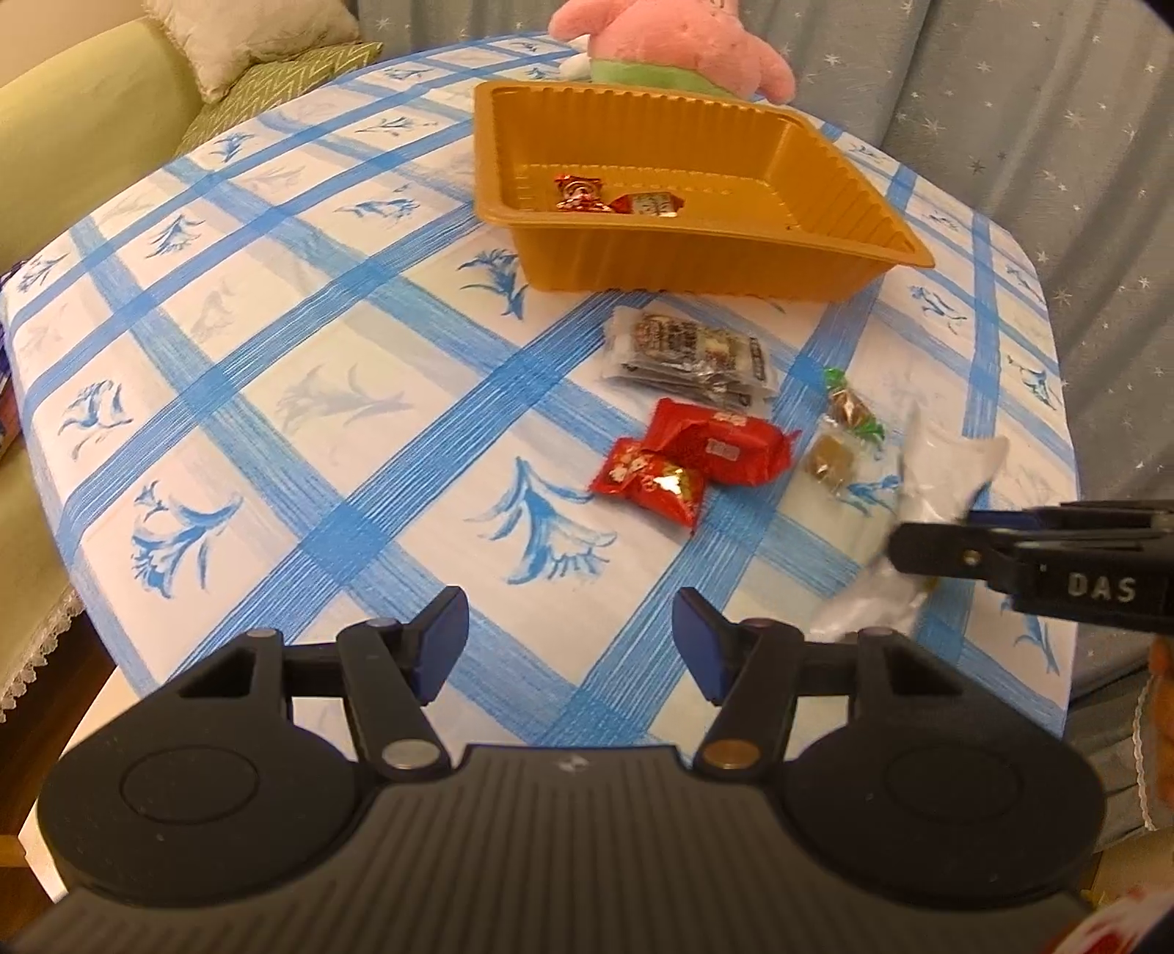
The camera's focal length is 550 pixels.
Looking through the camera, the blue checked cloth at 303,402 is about 23.6 cm away.
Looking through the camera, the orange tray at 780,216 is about 38.0 cm away.
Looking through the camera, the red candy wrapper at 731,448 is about 21.4 cm away.
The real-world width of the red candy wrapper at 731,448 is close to 2.9 cm.
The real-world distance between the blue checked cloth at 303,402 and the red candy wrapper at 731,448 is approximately 19.4 cm.
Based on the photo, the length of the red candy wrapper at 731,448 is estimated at 6.2 cm.
